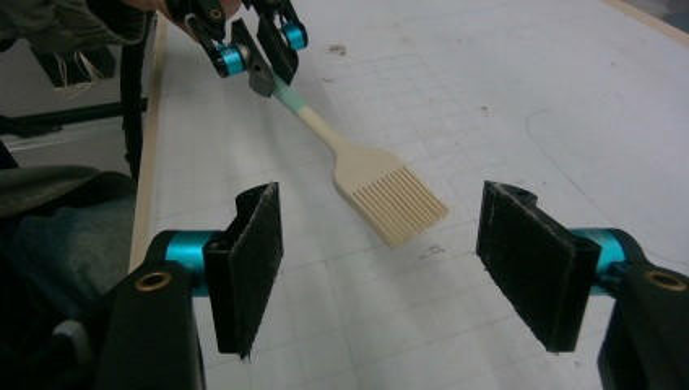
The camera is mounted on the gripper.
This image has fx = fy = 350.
The distance between the lens and the spot at pixel (634, 155) is 0.25 m.
From the viewpoint of this photo, the spot at pixel (307, 67) is 0.33 m away.
Measured from the camera, the spot at pixel (95, 231) is 0.30 m away.
The distance from the camera to the spot at pixel (389, 260) is 0.20 m.
From where the picture was taken, the spot at pixel (160, 329) is about 0.05 m away.
